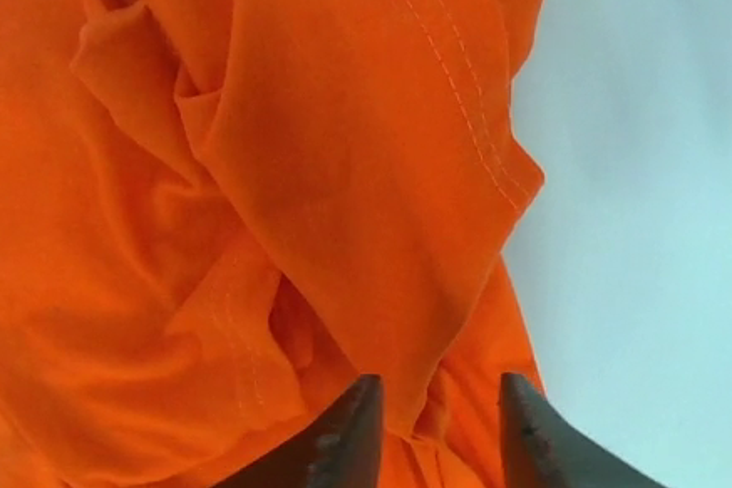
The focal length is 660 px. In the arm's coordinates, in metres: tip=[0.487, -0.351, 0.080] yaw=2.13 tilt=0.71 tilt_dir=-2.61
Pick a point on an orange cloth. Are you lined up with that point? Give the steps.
Orange cloth: pixel (218, 176)
Spot straight below the gripper: (437, 366)
Gap right in the picture: about -0.056 m
Gap up in the picture: about 0.049 m
Picture right, in the arm's axes = (cos(yaw), sin(yaw)) = (cos(2.13), sin(2.13)) = (-0.531, 0.848)
Picture up, in the arm's axes = (-sin(yaw), cos(yaw)) = (-0.848, -0.531)
Move = gap right * picture right + gap up * picture up = -0.056 * (-0.531, 0.848) + 0.049 * (-0.848, -0.531) = (-0.012, -0.074) m
Goal = tip + move = (0.487, -0.351) + (-0.012, -0.074) = (0.475, -0.425) m
Distance to move = sqrt((-0.012)^2 + (-0.074)^2) = 0.075 m
Lined up (within 0.02 m)? 0.075 >= 0.02, so no
